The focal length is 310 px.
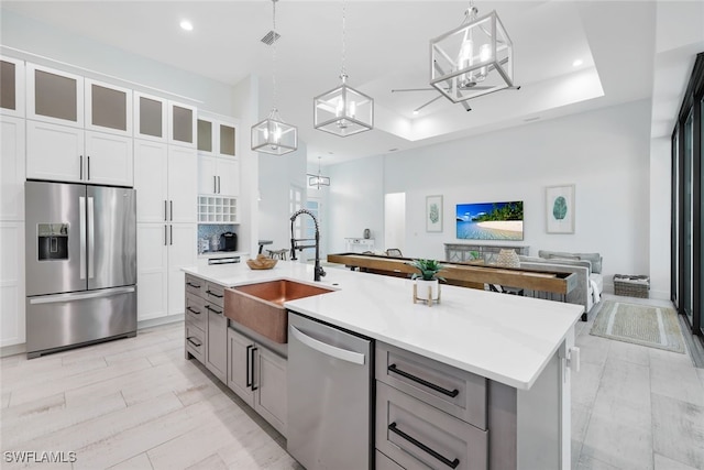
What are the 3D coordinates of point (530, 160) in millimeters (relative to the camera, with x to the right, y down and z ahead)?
(3798, -1589, 6488)

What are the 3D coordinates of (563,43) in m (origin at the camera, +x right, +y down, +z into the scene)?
(3.02, -2.73, 4.36)

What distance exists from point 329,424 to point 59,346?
11.0 ft

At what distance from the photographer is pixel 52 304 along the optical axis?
3.05 m

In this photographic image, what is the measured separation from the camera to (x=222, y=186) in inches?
184

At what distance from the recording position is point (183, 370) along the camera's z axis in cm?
275

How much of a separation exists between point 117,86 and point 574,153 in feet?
24.5

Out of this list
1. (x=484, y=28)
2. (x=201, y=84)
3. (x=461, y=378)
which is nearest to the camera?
(x=461, y=378)

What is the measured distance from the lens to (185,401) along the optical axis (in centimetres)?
228

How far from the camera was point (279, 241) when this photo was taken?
701cm

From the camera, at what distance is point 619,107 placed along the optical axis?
5.47m

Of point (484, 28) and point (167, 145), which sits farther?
point (167, 145)

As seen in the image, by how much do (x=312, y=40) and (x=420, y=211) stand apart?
17.9 feet

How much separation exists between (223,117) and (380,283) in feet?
12.8

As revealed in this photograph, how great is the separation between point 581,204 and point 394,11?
16.8ft

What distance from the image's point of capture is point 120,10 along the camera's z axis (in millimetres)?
3232

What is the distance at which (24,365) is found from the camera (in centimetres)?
282

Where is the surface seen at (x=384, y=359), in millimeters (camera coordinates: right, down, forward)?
(124, 477, 1171)

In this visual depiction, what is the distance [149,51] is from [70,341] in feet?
11.8

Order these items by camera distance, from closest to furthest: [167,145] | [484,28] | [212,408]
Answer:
[484,28] < [212,408] < [167,145]

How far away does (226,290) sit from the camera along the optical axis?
2111mm

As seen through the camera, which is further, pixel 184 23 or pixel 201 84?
pixel 201 84

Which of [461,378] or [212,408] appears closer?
[461,378]
